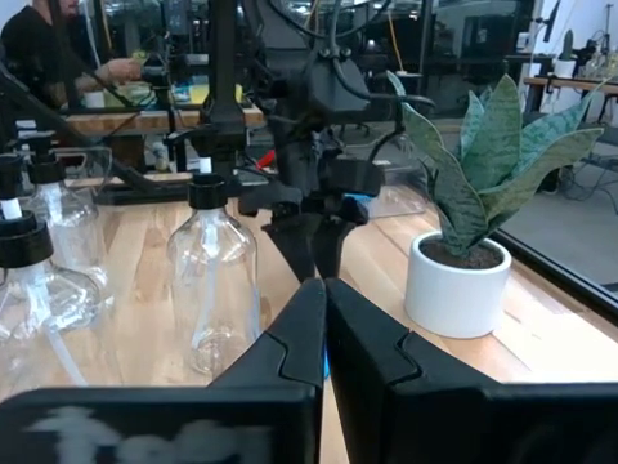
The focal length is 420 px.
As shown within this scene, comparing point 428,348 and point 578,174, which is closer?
point 428,348

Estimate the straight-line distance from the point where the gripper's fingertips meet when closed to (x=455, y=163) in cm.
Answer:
28.0

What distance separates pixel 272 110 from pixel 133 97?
1.512 metres

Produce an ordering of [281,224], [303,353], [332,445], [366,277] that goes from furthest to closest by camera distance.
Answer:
[366,277], [281,224], [332,445], [303,353]

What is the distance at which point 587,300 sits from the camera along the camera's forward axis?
0.455 m

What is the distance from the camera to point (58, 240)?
37.8 centimetres

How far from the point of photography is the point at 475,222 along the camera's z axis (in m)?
0.389

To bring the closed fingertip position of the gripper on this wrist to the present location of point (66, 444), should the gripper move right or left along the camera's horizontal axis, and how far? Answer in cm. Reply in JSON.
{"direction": "left", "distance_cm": 2.6}

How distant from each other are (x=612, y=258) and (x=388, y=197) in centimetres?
222.2

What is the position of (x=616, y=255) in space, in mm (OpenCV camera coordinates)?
(1705, 133, 2372)

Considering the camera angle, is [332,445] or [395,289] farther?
[395,289]

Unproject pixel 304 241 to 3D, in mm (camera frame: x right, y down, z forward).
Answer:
(-5, 10, 414)

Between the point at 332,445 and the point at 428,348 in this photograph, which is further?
the point at 332,445

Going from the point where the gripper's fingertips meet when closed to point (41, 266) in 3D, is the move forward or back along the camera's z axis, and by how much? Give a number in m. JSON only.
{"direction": "forward", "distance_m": 0.125}

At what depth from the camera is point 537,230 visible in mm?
2706

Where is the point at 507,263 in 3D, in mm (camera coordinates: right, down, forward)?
(184, 29, 394)

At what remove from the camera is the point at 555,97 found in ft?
11.610

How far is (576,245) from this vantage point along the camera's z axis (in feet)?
8.174

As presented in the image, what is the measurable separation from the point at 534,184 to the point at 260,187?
232 millimetres

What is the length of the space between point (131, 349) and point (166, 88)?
1.443 metres

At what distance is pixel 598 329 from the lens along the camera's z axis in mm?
421

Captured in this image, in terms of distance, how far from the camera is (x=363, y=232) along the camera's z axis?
629 mm

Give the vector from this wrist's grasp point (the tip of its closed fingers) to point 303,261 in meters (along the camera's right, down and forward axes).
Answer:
(-0.013, 0.010, 0.309)

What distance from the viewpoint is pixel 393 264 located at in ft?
1.776

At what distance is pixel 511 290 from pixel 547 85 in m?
3.655

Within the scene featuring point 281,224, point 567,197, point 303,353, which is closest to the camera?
point 303,353

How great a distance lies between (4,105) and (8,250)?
0.556 metres
